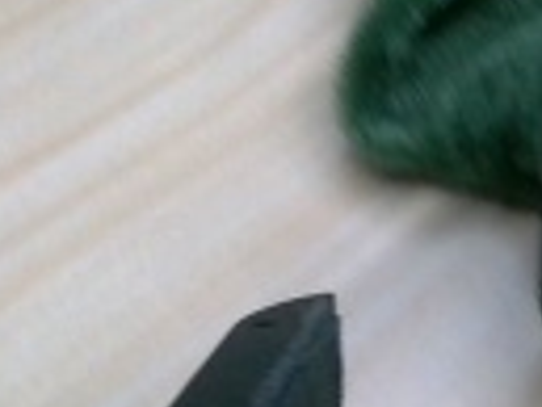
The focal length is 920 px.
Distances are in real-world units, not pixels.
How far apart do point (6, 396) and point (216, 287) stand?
0.040 meters

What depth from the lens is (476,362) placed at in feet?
0.536

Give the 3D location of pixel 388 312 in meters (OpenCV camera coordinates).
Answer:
(0.022, 0.021, 0.172)

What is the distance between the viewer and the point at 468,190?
18.7 centimetres

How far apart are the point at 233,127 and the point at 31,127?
41 millimetres

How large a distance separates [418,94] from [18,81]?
88mm

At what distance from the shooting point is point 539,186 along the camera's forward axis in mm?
177

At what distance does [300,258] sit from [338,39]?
0.061 meters

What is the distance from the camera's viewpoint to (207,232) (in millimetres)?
189

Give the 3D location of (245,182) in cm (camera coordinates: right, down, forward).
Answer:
(-0.4, -0.4, 19.6)

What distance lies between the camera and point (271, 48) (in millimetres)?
219

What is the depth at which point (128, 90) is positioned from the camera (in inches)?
8.46

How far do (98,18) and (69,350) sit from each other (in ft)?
0.283

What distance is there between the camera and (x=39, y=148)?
207 mm

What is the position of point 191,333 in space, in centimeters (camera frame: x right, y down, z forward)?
(-1.4, 2.4, 17.5)

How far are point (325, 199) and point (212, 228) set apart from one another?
0.075 ft

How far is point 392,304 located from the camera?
0.173 metres

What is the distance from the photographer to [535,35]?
17.2 cm
